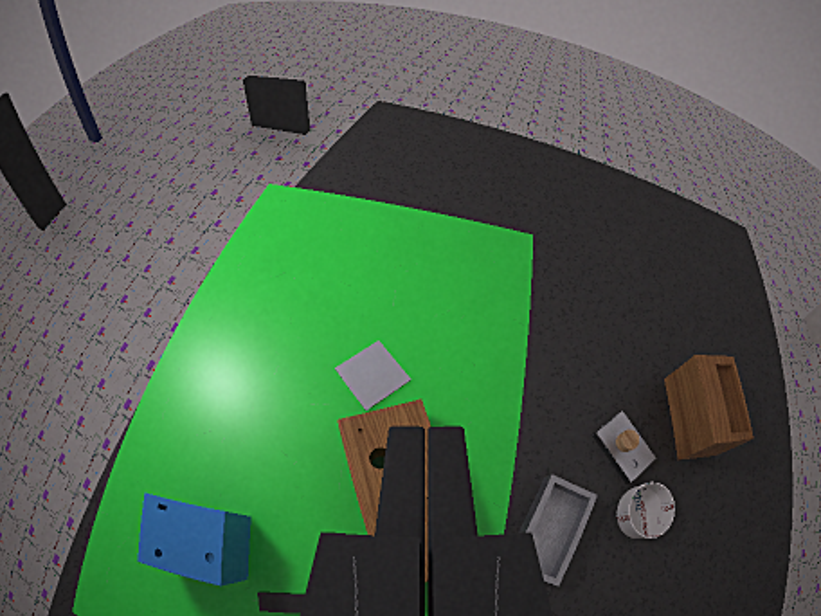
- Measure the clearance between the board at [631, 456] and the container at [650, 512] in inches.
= 0.3
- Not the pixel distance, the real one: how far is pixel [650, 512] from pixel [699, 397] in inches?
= 5.2
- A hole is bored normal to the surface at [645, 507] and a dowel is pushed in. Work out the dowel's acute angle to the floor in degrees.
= 90
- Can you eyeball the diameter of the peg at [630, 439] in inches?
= 0.9
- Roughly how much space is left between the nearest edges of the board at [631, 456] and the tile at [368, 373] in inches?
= 7.8
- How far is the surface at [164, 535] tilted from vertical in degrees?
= 90
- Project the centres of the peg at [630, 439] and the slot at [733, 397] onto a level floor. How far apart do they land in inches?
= 5.0
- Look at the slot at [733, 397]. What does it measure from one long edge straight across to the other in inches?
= 1.3
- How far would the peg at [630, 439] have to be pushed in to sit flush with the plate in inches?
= 0.5
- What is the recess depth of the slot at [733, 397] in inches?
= 0.6
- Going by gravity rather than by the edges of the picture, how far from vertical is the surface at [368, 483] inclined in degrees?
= 90
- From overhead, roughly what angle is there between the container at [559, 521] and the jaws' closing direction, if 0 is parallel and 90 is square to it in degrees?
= 61
